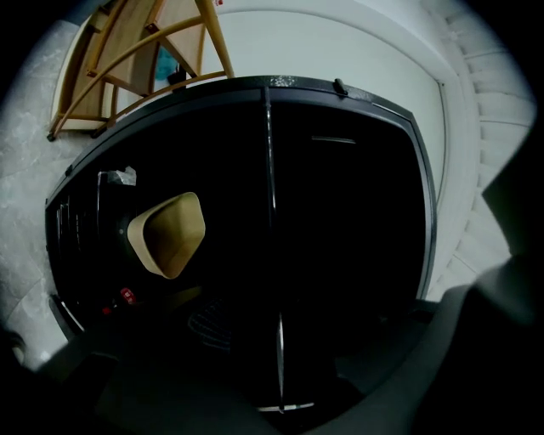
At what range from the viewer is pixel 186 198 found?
0.233m

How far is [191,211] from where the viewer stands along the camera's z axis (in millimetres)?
255

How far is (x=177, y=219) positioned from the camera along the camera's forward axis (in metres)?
0.232

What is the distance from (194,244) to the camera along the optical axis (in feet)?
0.810
